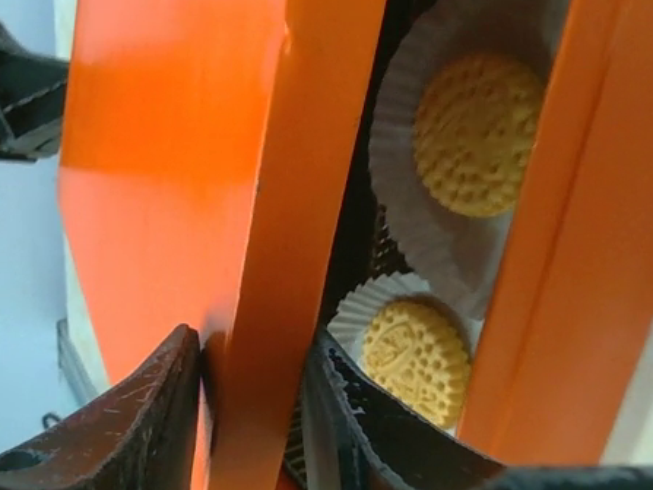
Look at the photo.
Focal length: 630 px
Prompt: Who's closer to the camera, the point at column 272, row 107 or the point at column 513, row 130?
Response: the point at column 272, row 107

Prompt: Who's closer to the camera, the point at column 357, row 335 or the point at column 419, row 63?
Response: the point at column 419, row 63

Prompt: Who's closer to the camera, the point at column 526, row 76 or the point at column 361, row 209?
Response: the point at column 526, row 76

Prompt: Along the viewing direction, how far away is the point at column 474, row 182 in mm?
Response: 197 millimetres

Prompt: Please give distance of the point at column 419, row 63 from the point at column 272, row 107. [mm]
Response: 122 millimetres

